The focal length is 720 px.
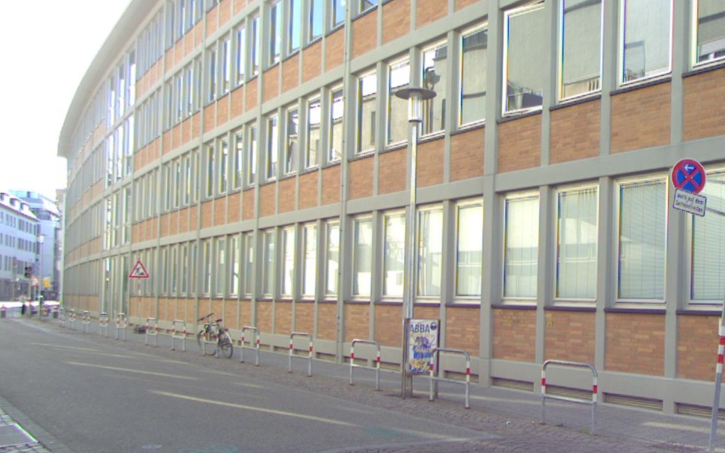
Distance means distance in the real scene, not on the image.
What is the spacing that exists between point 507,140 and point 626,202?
2768 mm

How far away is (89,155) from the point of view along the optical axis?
1831 inches

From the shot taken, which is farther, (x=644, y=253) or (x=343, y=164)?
(x=343, y=164)

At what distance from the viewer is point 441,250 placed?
14.0m

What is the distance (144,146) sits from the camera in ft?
110

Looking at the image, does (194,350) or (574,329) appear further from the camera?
(194,350)

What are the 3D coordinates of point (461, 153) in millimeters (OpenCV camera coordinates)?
(1914, -1340, 13831)

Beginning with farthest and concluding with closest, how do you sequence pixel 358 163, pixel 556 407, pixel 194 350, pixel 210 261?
pixel 210 261 → pixel 194 350 → pixel 358 163 → pixel 556 407

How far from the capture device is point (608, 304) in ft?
34.7

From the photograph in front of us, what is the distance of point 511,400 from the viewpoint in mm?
10817

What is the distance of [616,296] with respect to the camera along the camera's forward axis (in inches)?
421

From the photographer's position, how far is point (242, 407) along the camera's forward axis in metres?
9.34

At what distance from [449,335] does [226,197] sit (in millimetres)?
12094

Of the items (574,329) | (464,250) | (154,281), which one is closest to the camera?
(574,329)

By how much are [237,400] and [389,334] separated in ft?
19.2

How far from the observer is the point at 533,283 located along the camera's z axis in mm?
12240

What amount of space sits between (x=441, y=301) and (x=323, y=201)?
5403 mm

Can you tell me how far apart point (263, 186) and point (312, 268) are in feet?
12.1

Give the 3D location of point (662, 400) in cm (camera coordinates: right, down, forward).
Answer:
(430, 238, 980)

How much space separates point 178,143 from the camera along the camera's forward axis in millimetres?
28706

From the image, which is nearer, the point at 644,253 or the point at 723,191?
the point at 723,191

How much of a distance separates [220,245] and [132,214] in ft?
38.4

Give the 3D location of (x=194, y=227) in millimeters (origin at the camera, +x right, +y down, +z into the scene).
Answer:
(-5897, 95, 26591)
